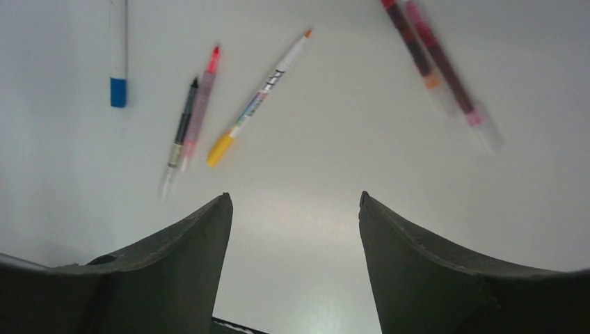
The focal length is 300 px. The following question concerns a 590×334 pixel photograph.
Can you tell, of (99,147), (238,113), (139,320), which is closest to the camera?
(139,320)

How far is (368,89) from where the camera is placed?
273mm

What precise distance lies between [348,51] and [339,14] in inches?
1.27

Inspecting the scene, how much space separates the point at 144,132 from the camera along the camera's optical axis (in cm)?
34.7

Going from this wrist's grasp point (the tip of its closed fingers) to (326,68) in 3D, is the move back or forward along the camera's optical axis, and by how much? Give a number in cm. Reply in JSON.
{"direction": "forward", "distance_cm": 12.8}

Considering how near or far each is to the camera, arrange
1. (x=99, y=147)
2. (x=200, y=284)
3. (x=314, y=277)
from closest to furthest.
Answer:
(x=200, y=284) → (x=314, y=277) → (x=99, y=147)

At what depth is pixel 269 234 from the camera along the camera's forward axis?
339 mm

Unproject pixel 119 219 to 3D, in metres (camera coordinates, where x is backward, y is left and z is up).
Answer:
(-0.392, 0.235, -0.069)

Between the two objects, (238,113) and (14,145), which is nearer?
(238,113)

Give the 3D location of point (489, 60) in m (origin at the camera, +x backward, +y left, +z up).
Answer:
(-0.243, -0.157, 0.087)

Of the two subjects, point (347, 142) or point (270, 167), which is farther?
point (270, 167)

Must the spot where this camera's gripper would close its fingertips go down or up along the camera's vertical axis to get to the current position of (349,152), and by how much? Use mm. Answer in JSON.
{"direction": "up", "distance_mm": 32}

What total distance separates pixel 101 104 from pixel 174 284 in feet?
1.158

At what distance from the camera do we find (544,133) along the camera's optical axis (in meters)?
0.247

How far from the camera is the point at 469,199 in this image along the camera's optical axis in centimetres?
27.5

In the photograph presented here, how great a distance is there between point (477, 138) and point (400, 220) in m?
0.197

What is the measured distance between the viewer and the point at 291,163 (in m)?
0.310

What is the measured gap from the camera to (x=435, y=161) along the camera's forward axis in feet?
0.899

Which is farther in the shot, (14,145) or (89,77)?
(14,145)

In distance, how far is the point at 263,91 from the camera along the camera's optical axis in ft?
0.971

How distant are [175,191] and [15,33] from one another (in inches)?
10.67

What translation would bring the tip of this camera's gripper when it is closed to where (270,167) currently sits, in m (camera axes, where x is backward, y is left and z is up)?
(-0.168, 0.026, 0.017)

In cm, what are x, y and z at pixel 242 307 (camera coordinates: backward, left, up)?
(-37.6, 6.9, -17.7)

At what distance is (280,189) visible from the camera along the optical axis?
0.321m

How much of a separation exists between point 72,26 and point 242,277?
13.77 inches

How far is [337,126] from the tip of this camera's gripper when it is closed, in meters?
0.155

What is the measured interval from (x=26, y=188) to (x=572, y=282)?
57.1cm
